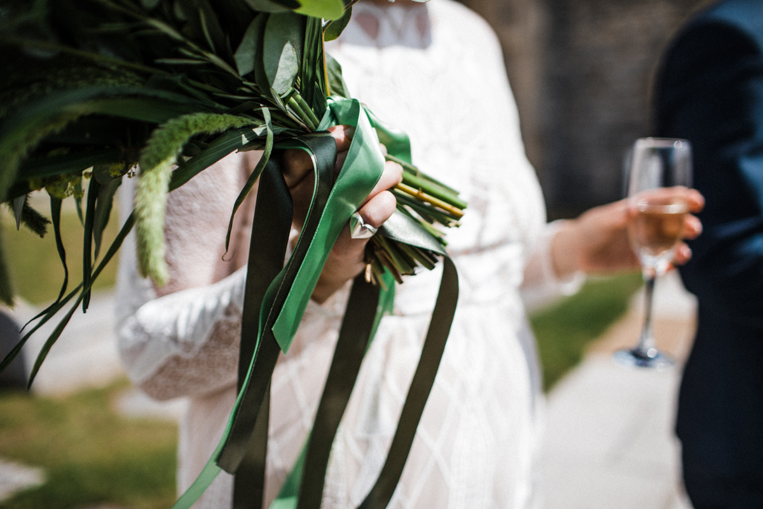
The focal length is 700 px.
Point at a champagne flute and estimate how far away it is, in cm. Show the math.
Pixel: (655, 228)
Opposite edges: (644, 367), (662, 138)
Apparent size = sqrt((662 - 644)^2 + (367 - 138)^2) = 230 px
Real size ≈ 19.5 cm
Distance = focal length * real size / apparent size = 700 * 19.5 / 230 = 59.3 cm
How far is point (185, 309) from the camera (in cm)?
41.9
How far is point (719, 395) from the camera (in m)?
0.634
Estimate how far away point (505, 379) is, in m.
0.527
